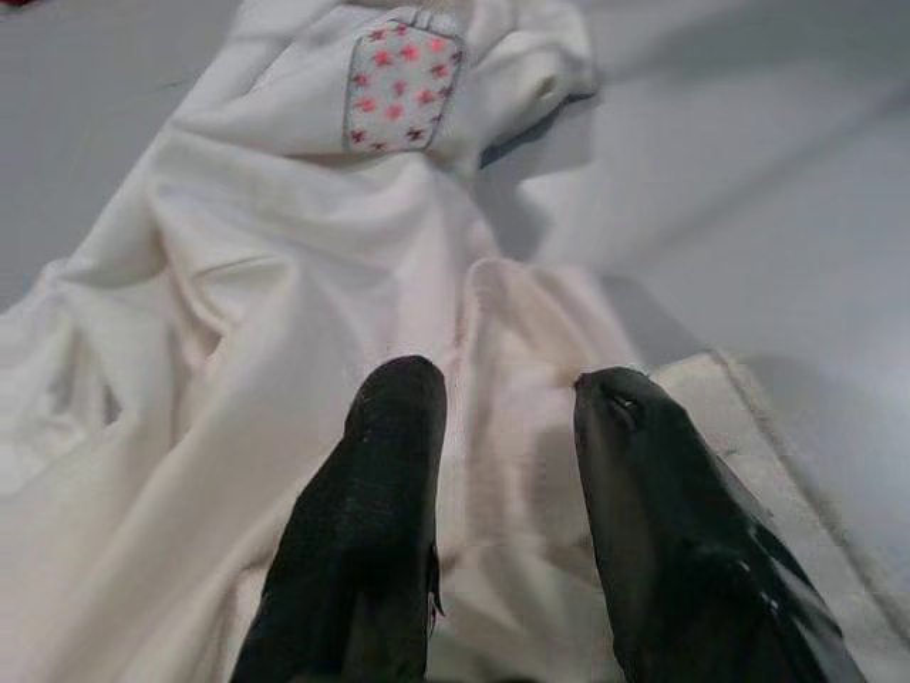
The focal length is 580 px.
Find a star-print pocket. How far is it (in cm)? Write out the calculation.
Pixel: (400, 88)
Endpoints: (347, 78), (455, 86)
Size in pixels = sqrt((455 - 347)^2 + (86 - 78)^2) = 108 px
Real size: about 3.5 cm
Distance = focal length * real size / size in pixels = 580 * 3.5 / 108 = 18.8 cm
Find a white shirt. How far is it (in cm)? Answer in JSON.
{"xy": [258, 327], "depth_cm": 14.6}
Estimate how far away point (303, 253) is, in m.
0.169
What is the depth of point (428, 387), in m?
0.088
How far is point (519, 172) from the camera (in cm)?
22.7
